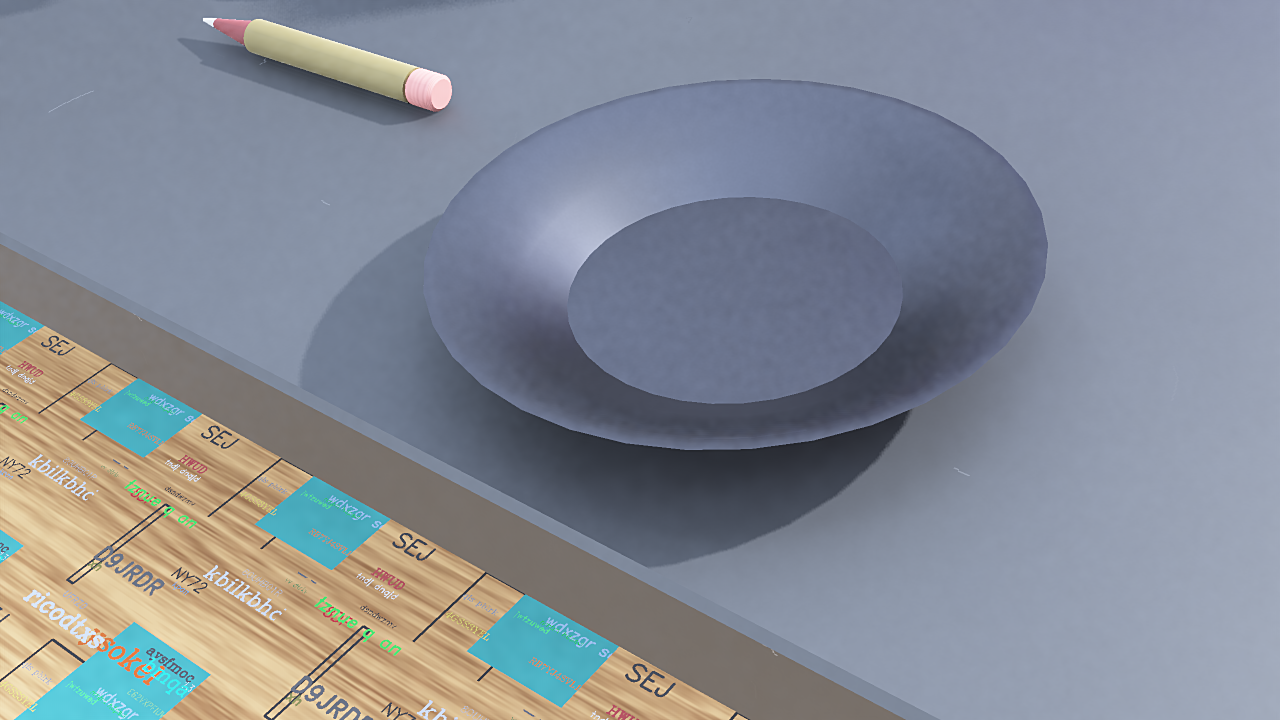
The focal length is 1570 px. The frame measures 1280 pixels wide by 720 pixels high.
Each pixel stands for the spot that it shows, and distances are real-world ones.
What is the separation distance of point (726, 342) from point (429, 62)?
16.9 centimetres

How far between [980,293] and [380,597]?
91.6 centimetres

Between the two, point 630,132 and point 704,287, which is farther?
point 630,132

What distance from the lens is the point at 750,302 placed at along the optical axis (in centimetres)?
36.2

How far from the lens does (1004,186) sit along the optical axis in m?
0.362

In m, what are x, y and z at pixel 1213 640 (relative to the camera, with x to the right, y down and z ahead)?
(0.103, 0.050, 0.281)

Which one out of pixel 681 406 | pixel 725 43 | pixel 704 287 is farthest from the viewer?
pixel 725 43

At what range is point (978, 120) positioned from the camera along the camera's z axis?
1.375 ft

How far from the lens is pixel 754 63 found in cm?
45.3

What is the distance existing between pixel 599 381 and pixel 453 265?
4.7 cm

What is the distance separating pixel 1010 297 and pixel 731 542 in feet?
0.265

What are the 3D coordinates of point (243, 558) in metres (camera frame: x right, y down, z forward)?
(-0.313, 0.157, 1.238)

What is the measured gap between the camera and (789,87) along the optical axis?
1.322ft

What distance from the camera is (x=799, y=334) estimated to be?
35.1 centimetres

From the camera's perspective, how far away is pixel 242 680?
1.143 metres

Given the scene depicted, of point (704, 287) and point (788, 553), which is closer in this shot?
point (788, 553)

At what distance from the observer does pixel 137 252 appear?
407mm
